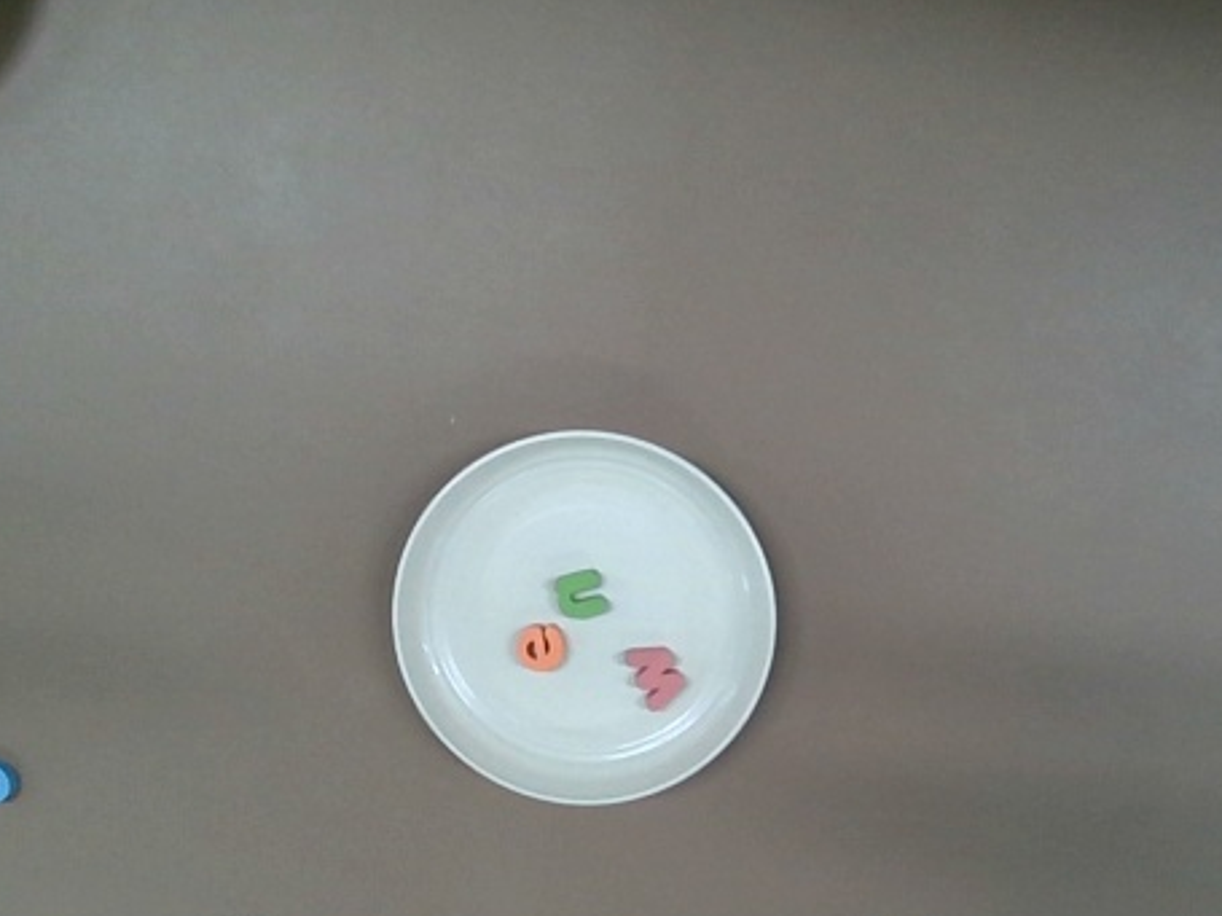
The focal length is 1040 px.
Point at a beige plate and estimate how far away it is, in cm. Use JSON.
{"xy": [565, 731], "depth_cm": 56.7}
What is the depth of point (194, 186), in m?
0.533
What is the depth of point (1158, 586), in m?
0.548
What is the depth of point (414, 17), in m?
0.515
